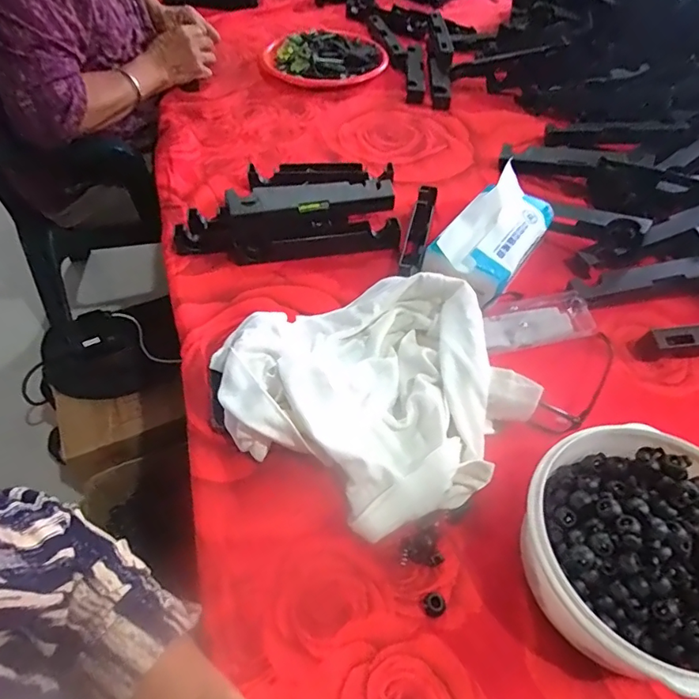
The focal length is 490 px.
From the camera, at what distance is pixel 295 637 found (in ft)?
1.133

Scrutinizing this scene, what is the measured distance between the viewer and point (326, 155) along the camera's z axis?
0.741 metres

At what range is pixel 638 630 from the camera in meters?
0.328

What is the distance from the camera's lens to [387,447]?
1.381 feet

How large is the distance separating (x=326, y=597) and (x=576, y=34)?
92.0 centimetres

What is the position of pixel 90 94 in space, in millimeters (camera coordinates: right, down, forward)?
(-364, -358, 694)

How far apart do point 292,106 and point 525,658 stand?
800mm

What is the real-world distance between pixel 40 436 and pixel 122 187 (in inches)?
21.15

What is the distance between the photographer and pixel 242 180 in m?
0.670

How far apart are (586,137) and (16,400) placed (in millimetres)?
1150

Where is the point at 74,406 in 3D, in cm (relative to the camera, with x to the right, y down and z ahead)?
(-44.0, 9.1, 79.2)

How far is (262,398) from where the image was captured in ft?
1.306

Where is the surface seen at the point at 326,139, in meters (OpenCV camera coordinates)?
(-0.036, -0.320, 0.753)

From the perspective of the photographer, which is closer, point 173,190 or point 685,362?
point 685,362

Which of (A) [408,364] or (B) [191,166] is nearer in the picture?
(A) [408,364]

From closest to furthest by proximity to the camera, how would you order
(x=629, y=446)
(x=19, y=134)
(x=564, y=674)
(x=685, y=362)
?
1. (x=564, y=674)
2. (x=629, y=446)
3. (x=685, y=362)
4. (x=19, y=134)

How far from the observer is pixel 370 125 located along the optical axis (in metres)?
0.780

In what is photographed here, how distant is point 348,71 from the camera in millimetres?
851

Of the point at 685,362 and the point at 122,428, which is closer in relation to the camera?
the point at 685,362

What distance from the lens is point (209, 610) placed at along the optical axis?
1.166 ft

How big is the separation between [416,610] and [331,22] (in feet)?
3.709

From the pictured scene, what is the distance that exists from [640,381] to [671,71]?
0.563 meters

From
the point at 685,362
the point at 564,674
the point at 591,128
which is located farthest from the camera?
the point at 591,128
